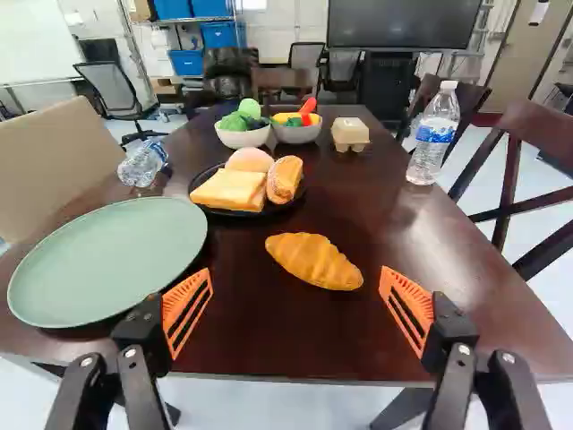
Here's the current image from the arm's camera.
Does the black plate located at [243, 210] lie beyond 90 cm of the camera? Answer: No
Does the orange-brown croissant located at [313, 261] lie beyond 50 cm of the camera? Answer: No
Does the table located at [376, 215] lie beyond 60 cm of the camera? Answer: No
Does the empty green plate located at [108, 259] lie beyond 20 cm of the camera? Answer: Yes
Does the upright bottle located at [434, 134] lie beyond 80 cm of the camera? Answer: No
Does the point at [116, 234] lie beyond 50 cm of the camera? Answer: No
